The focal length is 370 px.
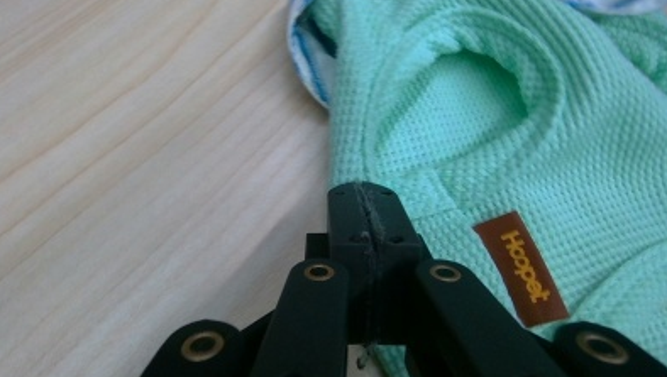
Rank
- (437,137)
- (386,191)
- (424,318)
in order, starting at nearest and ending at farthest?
(424,318)
(386,191)
(437,137)

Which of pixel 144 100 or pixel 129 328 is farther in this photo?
pixel 144 100

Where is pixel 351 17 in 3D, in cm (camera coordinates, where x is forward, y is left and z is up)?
(12.2, -0.6, 5.7)

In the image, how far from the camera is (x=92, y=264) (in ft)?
0.339

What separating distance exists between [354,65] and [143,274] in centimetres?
8.9

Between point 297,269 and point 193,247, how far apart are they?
0.051m

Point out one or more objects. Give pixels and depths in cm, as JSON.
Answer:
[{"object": "brown label", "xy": [520, 267], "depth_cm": 9.8}]

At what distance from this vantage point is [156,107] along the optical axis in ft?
0.414

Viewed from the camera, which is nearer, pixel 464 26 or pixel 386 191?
pixel 386 191

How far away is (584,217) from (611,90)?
4.1 centimetres

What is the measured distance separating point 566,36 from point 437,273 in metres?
0.096

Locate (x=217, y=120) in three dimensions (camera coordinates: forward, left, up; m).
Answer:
(0.127, 0.040, 0.023)

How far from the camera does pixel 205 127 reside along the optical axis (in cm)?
12.5

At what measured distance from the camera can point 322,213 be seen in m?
0.117

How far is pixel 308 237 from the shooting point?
8.6 cm

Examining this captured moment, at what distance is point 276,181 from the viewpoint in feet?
0.396

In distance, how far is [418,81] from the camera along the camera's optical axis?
0.414ft

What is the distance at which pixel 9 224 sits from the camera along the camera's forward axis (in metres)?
0.105
